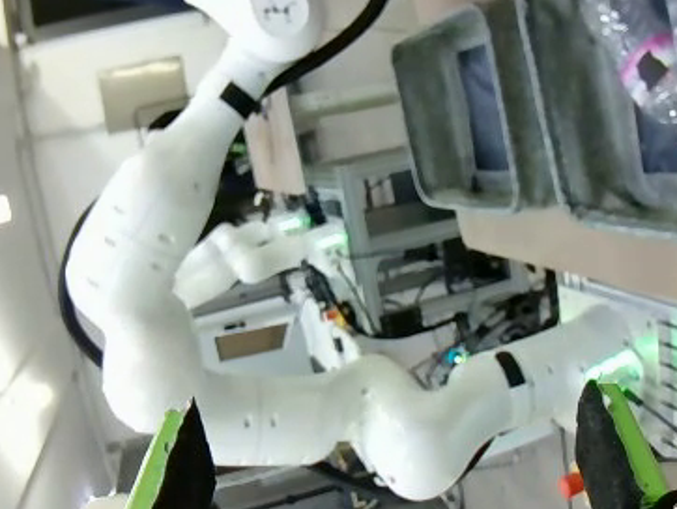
[request] In this picture, how far from the camera is the point at (449, 98), in centimeters?
[reply] 91.4
[request] the depth at the point at (201, 189), in centimeters?
[reply] 65.9
[request] How much distance separates the camera from the point at (489, 272), in centimeters?
[reply] 261.2
[request] the camera and the point at (567, 352) less than 50cm apart?
[reply] no
